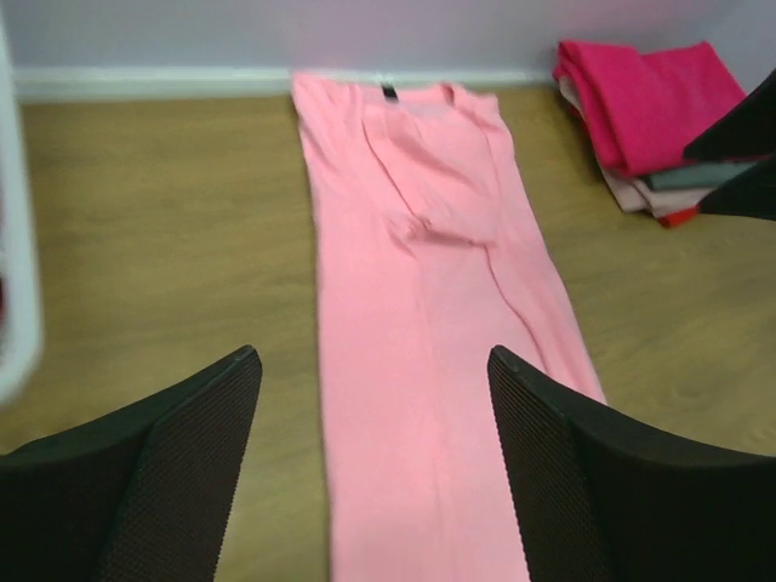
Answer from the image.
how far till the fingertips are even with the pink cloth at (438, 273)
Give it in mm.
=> Estimated 237 mm.
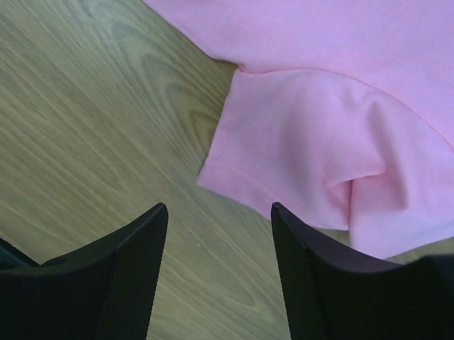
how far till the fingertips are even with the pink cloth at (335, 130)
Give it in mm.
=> Estimated 41 mm.
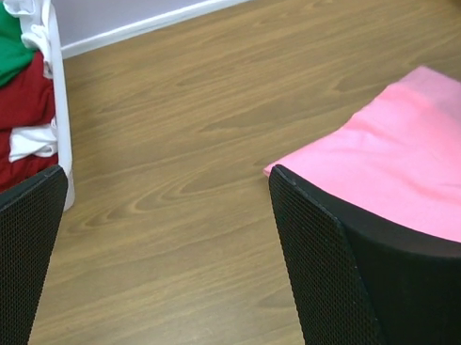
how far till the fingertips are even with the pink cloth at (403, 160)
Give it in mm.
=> Estimated 147 mm.
